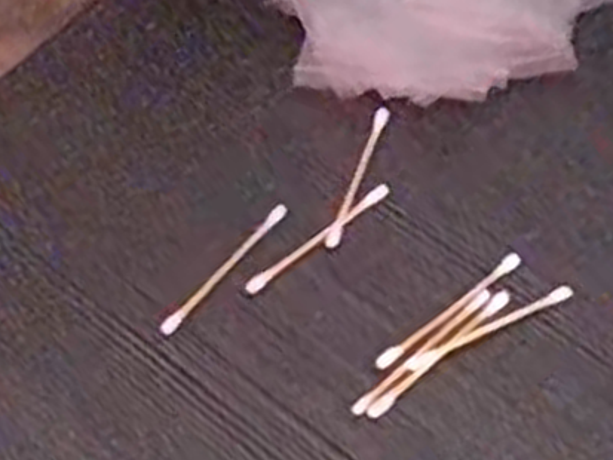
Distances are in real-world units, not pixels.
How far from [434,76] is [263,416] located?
0.525ft

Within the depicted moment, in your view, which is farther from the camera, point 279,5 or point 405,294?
point 279,5

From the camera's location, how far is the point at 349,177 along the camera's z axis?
0.465 metres

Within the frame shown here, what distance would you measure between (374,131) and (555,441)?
5.53 inches

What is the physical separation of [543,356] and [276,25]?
182 millimetres

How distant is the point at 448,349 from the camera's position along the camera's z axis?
42.8cm

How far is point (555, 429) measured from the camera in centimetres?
43.0

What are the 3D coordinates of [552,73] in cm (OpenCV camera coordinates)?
(10.3, -6.5, 49.3)

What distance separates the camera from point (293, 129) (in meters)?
0.474

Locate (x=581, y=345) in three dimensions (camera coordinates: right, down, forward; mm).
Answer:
(100, 42, 436)

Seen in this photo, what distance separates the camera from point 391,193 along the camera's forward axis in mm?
464

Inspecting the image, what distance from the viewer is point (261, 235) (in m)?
0.452

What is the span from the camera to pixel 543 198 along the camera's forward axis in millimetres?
463

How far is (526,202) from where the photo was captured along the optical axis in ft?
1.514

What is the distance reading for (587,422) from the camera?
430 mm

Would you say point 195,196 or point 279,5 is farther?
point 279,5

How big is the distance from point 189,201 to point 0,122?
81 mm

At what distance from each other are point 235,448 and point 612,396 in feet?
0.453

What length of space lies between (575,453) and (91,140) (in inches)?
8.54

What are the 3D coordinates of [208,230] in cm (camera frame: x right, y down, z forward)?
(-3.8, 0.0, 44.9)
